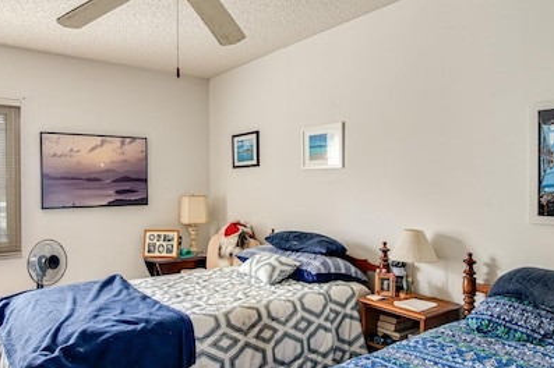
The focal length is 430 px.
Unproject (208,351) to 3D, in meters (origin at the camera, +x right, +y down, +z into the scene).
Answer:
(-0.36, 0.87, 2.18)

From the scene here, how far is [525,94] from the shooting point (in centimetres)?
263

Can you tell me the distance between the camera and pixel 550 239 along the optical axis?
98.7 inches

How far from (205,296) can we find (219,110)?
106 inches

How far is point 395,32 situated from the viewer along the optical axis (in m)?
3.22

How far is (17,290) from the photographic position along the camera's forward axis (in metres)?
3.61

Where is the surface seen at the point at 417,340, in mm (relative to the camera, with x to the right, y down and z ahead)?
(645, 739, 2108)

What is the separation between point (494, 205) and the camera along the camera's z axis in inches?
107

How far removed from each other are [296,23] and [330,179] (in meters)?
1.25

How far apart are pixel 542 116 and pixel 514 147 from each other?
0.66 ft

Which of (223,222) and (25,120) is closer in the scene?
(25,120)

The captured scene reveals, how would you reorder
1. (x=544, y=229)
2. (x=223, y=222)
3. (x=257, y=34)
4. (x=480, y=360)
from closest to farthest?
(x=480, y=360)
(x=544, y=229)
(x=257, y=34)
(x=223, y=222)

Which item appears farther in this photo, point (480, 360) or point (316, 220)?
point (316, 220)

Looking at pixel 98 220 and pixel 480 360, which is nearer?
pixel 480 360

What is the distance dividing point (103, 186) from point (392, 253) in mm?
2773

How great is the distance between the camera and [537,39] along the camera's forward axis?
2.59 metres

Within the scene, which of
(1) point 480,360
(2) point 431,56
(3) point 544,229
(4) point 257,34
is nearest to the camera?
(1) point 480,360

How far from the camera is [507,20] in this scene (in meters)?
2.71

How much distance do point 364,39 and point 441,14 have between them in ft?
1.89

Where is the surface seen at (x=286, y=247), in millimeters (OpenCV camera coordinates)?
(63, 526, 3587)

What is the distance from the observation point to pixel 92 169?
405 centimetres

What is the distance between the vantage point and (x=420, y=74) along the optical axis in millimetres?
3097

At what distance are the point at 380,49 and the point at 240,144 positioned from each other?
175 centimetres
